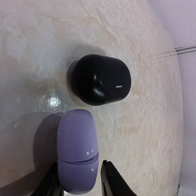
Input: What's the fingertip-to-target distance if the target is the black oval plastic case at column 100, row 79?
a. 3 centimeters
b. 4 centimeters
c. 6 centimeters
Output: c
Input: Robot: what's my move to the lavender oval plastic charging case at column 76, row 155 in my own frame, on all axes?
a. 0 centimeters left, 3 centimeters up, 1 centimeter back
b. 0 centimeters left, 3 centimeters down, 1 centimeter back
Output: a
